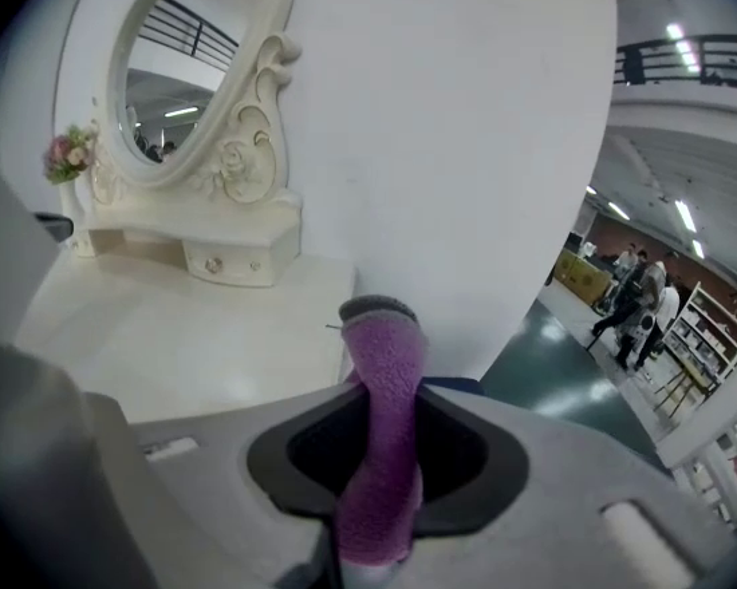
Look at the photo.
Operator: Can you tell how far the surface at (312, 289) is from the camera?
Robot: 33.9 centimetres
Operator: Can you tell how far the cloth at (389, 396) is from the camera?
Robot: 9.2 centimetres
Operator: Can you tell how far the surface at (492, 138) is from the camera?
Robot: 27.5 centimetres
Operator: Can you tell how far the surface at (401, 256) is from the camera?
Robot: 42.5 centimetres
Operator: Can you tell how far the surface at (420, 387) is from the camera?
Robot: 9.7 centimetres
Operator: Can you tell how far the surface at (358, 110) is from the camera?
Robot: 26.7 centimetres
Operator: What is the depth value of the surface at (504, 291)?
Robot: 46.8 centimetres
